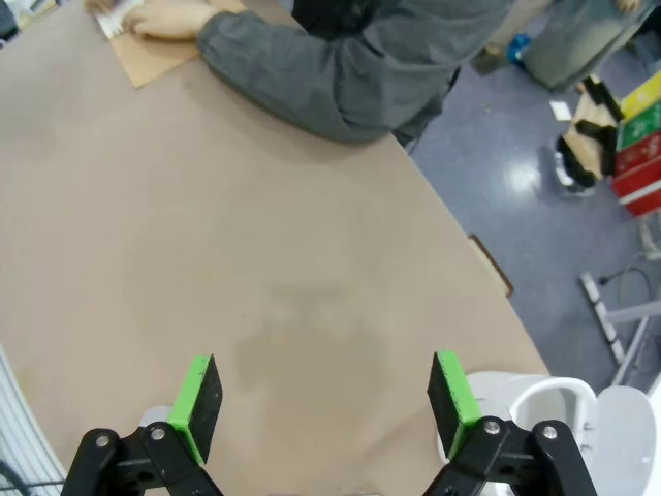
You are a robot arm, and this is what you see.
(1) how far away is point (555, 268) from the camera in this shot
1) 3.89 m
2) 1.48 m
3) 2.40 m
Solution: 2
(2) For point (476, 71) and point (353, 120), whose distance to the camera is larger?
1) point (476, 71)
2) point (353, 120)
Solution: 1
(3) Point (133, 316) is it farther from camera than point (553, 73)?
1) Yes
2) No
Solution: 2
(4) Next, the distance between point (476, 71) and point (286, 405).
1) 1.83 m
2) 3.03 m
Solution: 1
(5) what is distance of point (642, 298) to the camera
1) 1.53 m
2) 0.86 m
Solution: 1
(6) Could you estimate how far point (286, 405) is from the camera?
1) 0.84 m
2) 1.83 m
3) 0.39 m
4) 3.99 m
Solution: 3
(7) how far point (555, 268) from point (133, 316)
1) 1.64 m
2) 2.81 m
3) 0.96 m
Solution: 1
